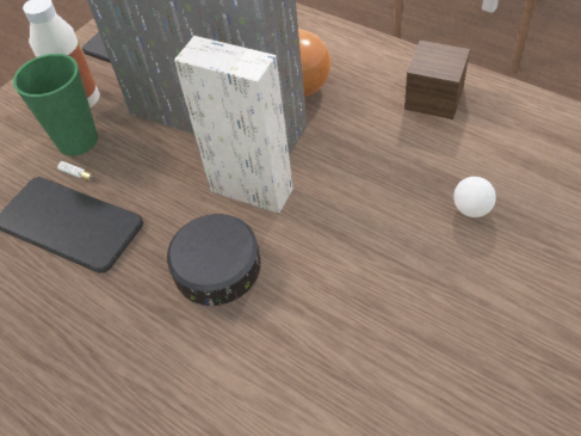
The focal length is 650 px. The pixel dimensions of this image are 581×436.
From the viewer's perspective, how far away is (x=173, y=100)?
0.713 meters

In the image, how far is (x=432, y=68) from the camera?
69.7 centimetres

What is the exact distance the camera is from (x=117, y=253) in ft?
2.129

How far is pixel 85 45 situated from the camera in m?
0.847

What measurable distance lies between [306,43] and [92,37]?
318 mm

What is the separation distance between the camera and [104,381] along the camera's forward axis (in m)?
0.580

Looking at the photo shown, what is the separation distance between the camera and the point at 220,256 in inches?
23.76

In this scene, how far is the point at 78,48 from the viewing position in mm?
734

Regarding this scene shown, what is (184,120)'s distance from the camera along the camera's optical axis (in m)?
0.733

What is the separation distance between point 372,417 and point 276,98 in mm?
279

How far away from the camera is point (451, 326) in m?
0.582

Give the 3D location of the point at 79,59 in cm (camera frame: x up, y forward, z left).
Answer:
(18.2, 73.9, 24.2)

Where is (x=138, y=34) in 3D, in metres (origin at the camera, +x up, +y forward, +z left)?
(0.186, 0.649, 0.153)

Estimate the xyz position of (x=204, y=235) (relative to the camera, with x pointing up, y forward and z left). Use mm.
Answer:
(-16, 618, 81)
